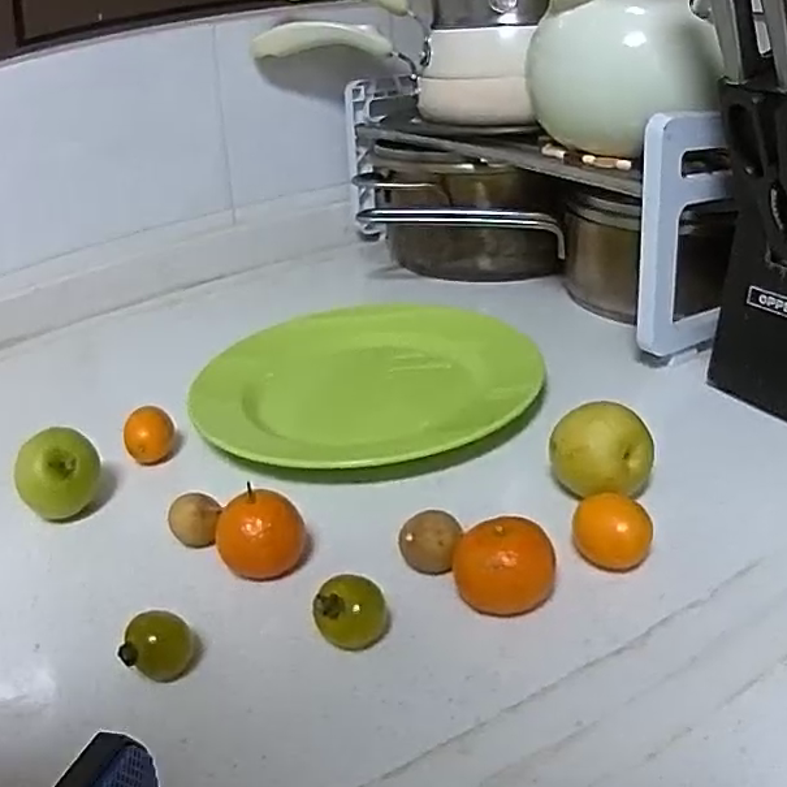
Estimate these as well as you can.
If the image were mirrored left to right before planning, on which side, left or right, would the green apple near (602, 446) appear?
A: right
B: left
B
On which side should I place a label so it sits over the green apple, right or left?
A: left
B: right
B
